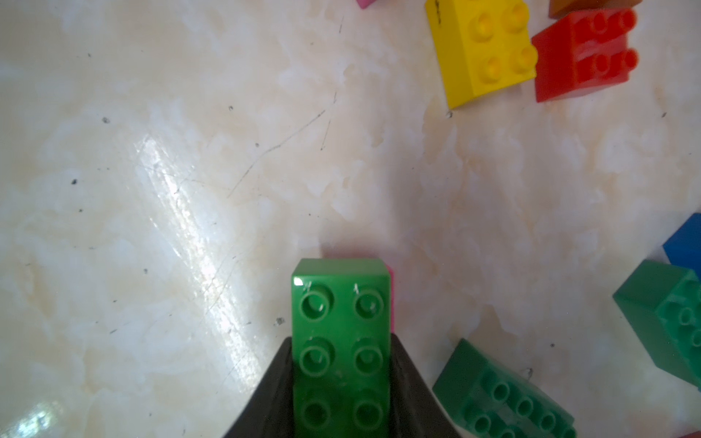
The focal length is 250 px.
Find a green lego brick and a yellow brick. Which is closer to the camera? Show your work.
Green lego brick: at (341, 291), depth ≈ 8.0 cm
Yellow brick: at (487, 55), depth ≈ 10.3 cm
Compare the depths: 8.0 < 10.3
Answer: green lego brick
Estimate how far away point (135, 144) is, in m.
0.10
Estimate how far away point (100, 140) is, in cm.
9.7
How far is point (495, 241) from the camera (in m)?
0.13
